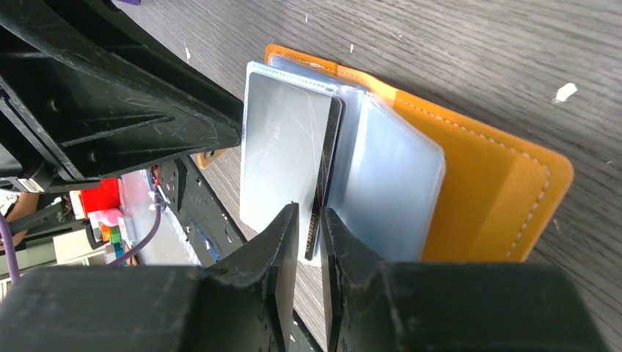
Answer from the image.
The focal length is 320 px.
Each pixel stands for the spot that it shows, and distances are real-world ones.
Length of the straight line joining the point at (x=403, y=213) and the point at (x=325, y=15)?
about 98 millimeters

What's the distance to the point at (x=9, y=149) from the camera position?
about 132 millimeters

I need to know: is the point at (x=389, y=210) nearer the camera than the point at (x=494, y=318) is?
no

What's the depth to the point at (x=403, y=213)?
about 107 millimeters

